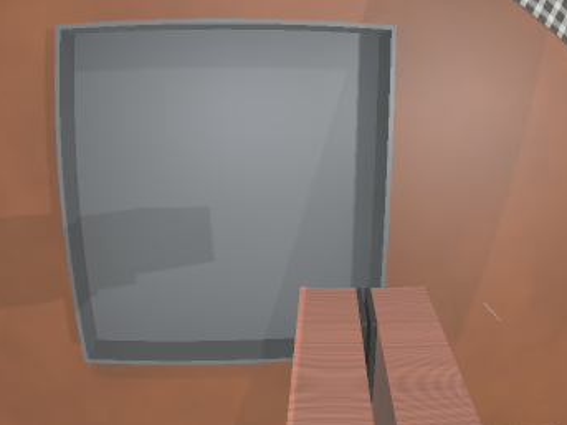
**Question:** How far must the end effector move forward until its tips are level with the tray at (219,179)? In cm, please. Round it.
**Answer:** 10

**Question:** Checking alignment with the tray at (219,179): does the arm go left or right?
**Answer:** left

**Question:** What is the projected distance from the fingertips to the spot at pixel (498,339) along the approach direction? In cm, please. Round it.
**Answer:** 12

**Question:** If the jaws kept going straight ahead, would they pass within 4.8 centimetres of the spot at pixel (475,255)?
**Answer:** no

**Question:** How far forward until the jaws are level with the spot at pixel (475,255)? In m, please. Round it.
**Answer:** 0.12

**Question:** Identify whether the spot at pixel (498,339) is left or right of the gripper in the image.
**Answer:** right

